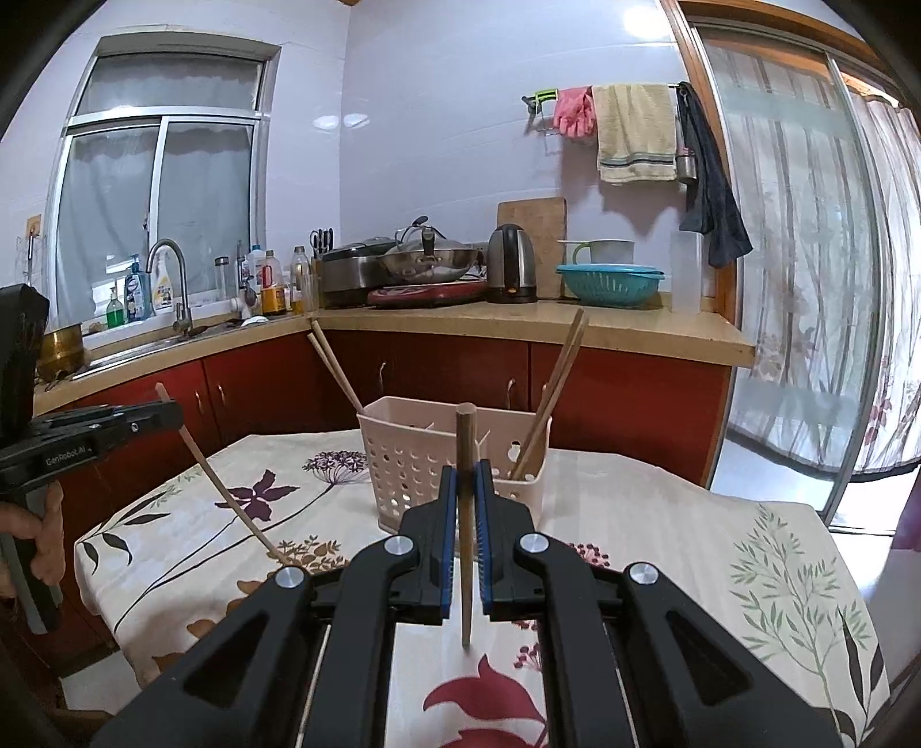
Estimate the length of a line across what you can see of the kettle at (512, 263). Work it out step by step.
True size ≈ 13.5 cm
Edge pixels: (486, 263), (534, 263)
Size in the image = 534 - 486 = 48 px
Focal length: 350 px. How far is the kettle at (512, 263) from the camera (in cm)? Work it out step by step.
Depth = focal length * true size / size in the image = 350 * 13.5 / 48 = 98.4 cm
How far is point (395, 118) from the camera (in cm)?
127.0
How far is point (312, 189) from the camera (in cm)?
144.7
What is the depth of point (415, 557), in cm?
7.7
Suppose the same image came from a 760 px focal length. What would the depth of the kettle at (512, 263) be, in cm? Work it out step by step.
Depth = focal length * true size / size in the image = 760 * 13.5 / 48 = 213.8 cm
